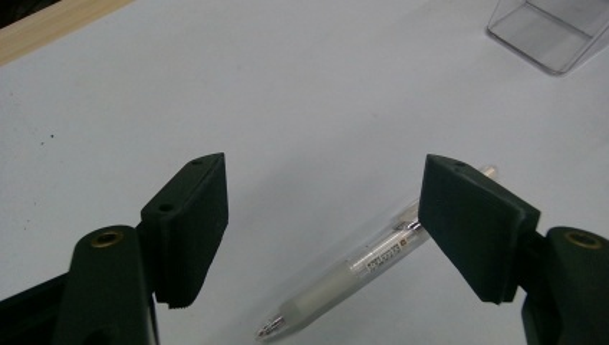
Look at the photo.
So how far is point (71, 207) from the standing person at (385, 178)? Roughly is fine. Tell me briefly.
I can't spot any standing person.

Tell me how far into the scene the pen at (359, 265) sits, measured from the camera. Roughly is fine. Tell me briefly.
The distance from the camera to the pen at (359, 265) is 15 centimeters.

